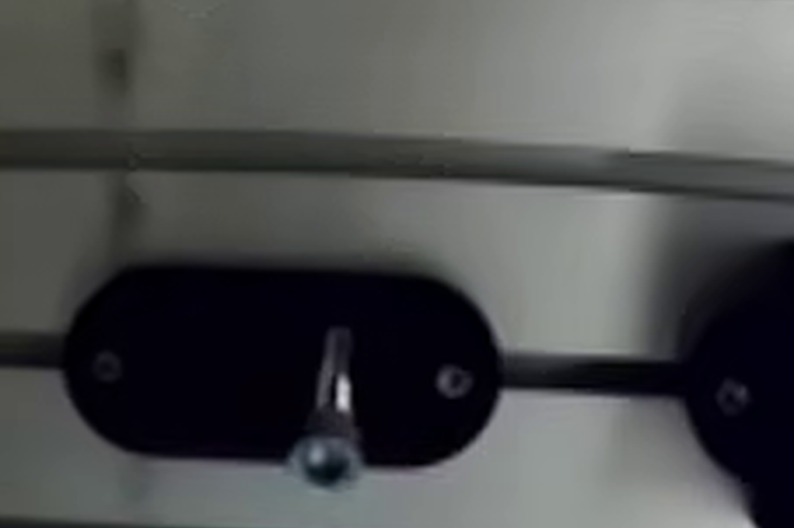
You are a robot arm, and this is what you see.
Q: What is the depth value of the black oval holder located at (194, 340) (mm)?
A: 306 millimeters.
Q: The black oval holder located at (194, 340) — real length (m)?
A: 0.104 meters.
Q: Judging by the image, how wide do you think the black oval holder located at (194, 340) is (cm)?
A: Maybe 4.5 centimeters.
